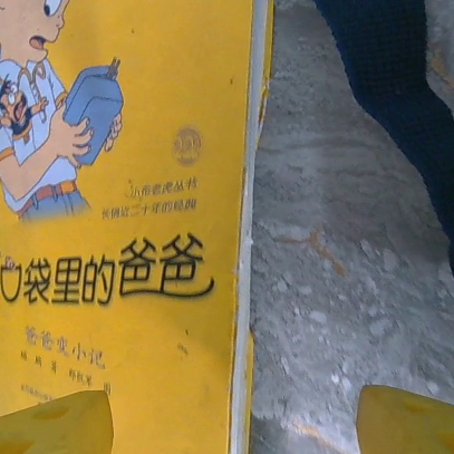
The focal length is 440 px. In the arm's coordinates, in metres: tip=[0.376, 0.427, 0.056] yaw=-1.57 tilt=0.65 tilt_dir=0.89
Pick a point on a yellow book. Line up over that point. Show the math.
Yellow book: at (96, 104)
Where the gripper would land: (292, 366)
Offset right in the picture: about -0.051 m
Offset up in the picture: about 0.075 m
Picture right, in the arm's axes = (cos(yaw), sin(yaw)) = (cos(-1.57), sin(-1.57)) = (0.001, -1.000)
Picture up, in the arm's axes = (-sin(yaw), cos(yaw)) = (1.000, 0.001)
Move = offset right * picture right + offset up * picture up = -0.051 * (0.001, -1.000) + 0.075 * (1.000, 0.001) = (0.075, 0.051) m
Target = tip + move = (0.376, 0.427) + (0.075, 0.051) = (0.451, 0.478) m
Length of the move = sqrt(0.075^2 + 0.051^2) = 0.091 m
Lined up before the move (within 0.02 m)? 0.091 >= 0.02, so no
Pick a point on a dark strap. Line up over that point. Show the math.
Dark strap: at (376, 18)
Where the gripper would land: (292, 366)
Offset right in the picture: about 0.025 m
Offset up in the picture: about 0.085 m
Picture right, in the arm's axes = (cos(yaw), sin(yaw)) = (cos(-1.57), sin(-1.57)) = (0.001, -1.000)
Picture up, in the arm's axes = (-sin(yaw), cos(yaw)) = (1.000, 0.001)
Move = offset right * picture right + offset up * picture up = 0.025 * (0.001, -1.000) + 0.085 * (1.000, 0.001) = (0.085, -0.025) m
Target = tip + move = (0.376, 0.427) + (0.085, -0.025) = (0.461, 0.402) m
Length of the move = sqrt(0.085^2 + (-0.025)^2) = 0.089 m
Lined up before the move (within 0.02 m)? 0.089 >= 0.02, so no
